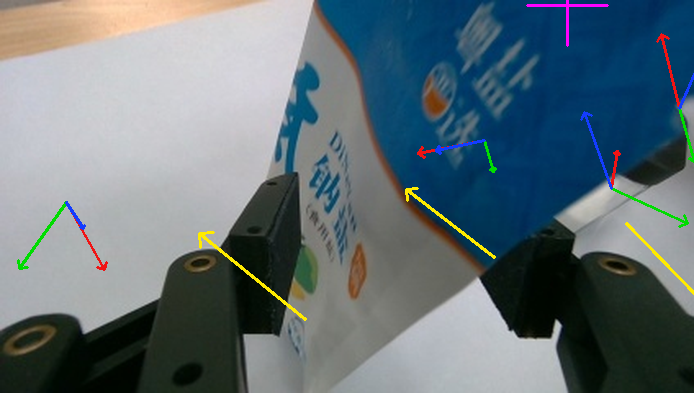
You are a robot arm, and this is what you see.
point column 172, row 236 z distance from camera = 19 cm
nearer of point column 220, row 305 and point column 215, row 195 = point column 220, row 305
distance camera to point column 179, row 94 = 25 cm
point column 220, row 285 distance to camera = 7 cm
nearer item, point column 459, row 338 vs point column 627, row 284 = point column 627, row 284
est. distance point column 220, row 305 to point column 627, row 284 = 7 cm
